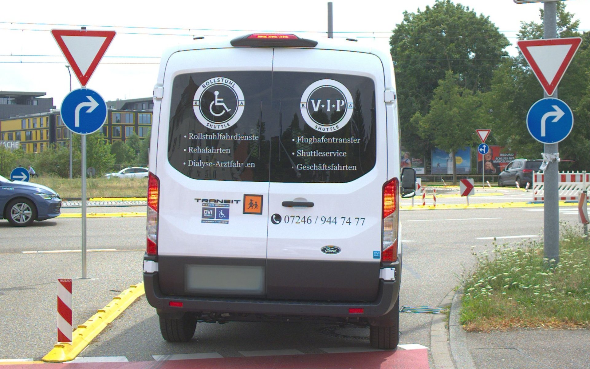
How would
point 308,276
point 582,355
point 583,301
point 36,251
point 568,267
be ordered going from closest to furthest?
point 308,276
point 582,355
point 583,301
point 568,267
point 36,251

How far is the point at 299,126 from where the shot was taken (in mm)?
7798

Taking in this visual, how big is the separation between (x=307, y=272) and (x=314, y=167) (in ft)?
2.51

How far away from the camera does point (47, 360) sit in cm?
815

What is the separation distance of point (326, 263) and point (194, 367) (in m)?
1.31

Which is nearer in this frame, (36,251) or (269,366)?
(269,366)

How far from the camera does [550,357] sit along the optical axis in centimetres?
853

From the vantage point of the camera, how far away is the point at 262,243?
7.67 metres

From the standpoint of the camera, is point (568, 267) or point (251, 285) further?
point (568, 267)

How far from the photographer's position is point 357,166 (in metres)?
7.81

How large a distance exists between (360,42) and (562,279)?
6.25 meters

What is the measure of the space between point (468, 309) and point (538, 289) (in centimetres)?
91

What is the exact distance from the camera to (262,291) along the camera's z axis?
7.66m

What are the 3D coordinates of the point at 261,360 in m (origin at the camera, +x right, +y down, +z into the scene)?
(-0.24, 1.39, 8.24)

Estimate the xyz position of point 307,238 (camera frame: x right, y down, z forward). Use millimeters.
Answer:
(104, 414, 7641)

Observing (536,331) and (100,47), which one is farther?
(100,47)

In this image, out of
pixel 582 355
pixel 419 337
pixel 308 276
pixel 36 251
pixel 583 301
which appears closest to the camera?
pixel 308 276

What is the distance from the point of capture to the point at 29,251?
57.8ft

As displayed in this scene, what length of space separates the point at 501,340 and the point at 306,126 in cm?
299

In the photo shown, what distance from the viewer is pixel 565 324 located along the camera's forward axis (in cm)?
986

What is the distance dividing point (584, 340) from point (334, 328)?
2.30 metres

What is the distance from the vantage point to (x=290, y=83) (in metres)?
7.72

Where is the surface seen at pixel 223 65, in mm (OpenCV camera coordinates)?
(-514, -843, 7799)
